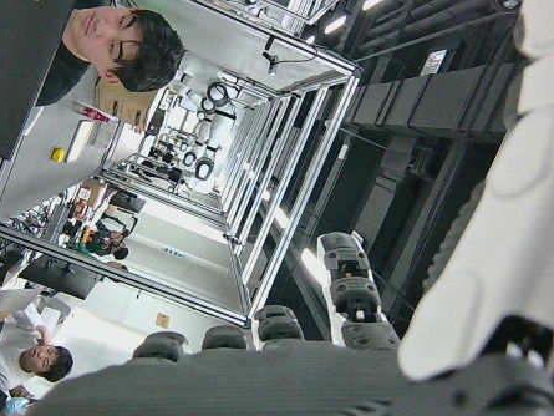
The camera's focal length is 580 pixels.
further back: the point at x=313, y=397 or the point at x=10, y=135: The point at x=10, y=135.
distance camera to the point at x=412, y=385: 0.081 meters.
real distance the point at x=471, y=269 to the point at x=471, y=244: 0.005 meters.
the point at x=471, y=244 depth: 0.087 meters.
